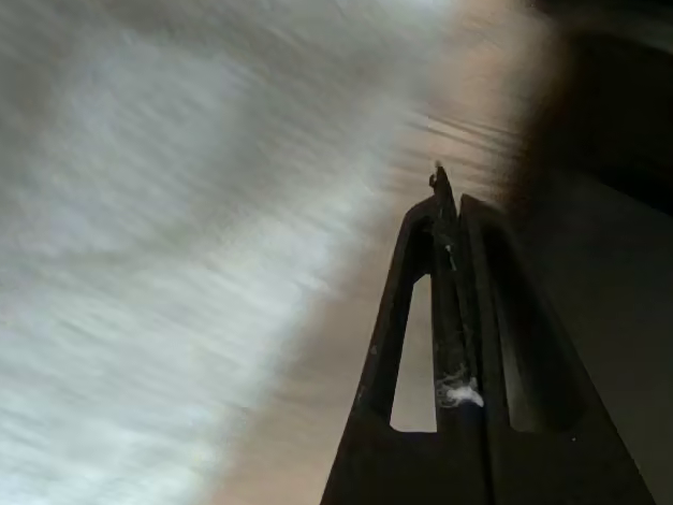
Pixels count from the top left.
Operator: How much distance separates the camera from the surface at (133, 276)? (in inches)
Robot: It's 6.6 in away.
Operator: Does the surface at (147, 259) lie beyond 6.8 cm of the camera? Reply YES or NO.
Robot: YES
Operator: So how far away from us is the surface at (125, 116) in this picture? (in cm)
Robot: Roughly 14.8 cm.
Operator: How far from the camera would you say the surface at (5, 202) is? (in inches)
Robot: Estimated at 5.5 in.
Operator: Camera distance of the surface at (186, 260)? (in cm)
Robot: Close to 17.7 cm.
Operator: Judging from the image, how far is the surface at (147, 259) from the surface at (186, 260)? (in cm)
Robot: Estimated: 1.1 cm.
